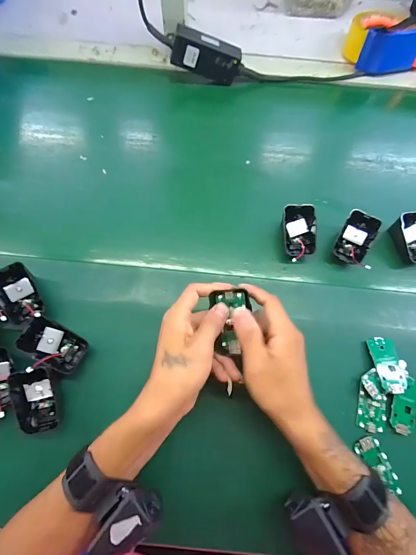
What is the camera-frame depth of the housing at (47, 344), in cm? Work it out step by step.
Opposite edges: (25, 329), (81, 362)
Actual size across the view ≈ 7.5 cm
Size in pixels = √((81 - 25)² + (362 - 329)²) = 65 px
Focal length ≈ 290 px
Distance from the camera = focal length × actual size / size in pixels = 290 × 7.5 / 65 = 33.5 cm
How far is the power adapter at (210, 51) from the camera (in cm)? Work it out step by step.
Opposite edges: (173, 41), (239, 69)
Actual size across the view ≈ 12.1 cm
Size in pixels = √((239 - 173)² + (69 - 41)²) = 72 px
Distance from the camera = focal length × actual size / size in pixels = 290 × 12.1 / 72 = 48.7 cm
